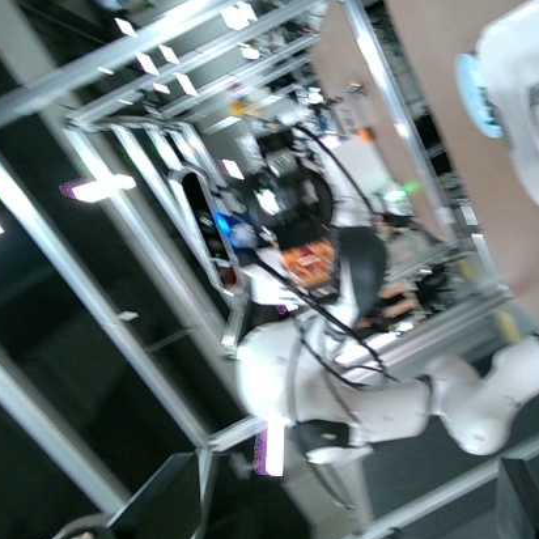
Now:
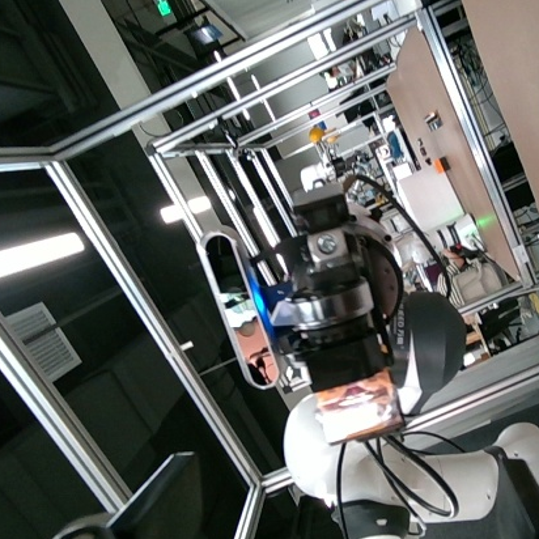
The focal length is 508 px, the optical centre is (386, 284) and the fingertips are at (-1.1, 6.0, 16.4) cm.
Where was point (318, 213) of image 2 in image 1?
[274, 141]
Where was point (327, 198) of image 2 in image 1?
[278, 132]
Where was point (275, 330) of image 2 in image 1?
[237, 250]
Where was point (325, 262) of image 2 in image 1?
[282, 176]
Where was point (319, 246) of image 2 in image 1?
[275, 167]
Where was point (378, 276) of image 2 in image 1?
[316, 201]
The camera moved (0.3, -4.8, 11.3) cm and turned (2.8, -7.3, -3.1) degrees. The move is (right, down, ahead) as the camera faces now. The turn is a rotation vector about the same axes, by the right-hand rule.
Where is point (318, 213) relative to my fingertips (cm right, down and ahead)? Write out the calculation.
Same point in image 1: (274, 141)
Lens distortion: small
Corrected for the turn = (274, 141) rotated by (-2.8, 7.3, 3.1) degrees = (348, 166)
Disparity in y = 166 − 213 = -47 px
Pixels from centre = 166 − 284 = -118 px
Depth = (focal length × move down − pixels from centre × move ahead) / disparity = (508 × (-4.8) − (-118) × 11.3) / (-47) = (-2438.4 − (-1333.4)) / (-47) = -1105 / (-47) = 23.5 cm
Right of the camera = (x − centre x) × depth / focal length = (318 − 386) × 23.5 / 508 = -3.1 cm
Down from the camera = (y − centre y) × depth / focal length = (213 − 284) × 23.5 / 508 = -3.3 cm
From the fingertips = (right, down, depth) − fingertips = (-3.1, -3.3, 23.5) − (-1.1, 6.0, 16.4) = (-2.0, -9.3, 7.1) cm
Between the fingers? no
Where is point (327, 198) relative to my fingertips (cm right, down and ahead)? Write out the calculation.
Same point in image 1: (278, 132)
Lens distortion: small
Corrected for the turn = (278, 132) rotated by (-2.8, 7.3, 3.1) degrees = (353, 157)
Disparity in y = 157 − 198 = -41 px
Pixels from centre = 157 − 284 = -127 px
Depth = (focal length × move down − pixels from centre × move ahead) / disparity = (508 × (-4.8) − (-127) × 11.3) / (-41) = (-2438.4 − (-1435.1)) / (-41) = -1003.3 / (-41) = 24.5 cm
Right of the camera = (x − centre x) × depth / focal length = (327 − 386) × 24.5 / 508 = -2.8 cm
Down from the camera = (y − centre y) × depth / focal length = (198 − 284) × 24.5 / 508 = -4.1 cm
From the fingertips = (right, down, depth) − fingertips = (-2.8, -4.1, 24.5) − (-1.1, 6.0, 16.4) = (-1.7, -10.1, 8.1) cm
Between the fingers? no
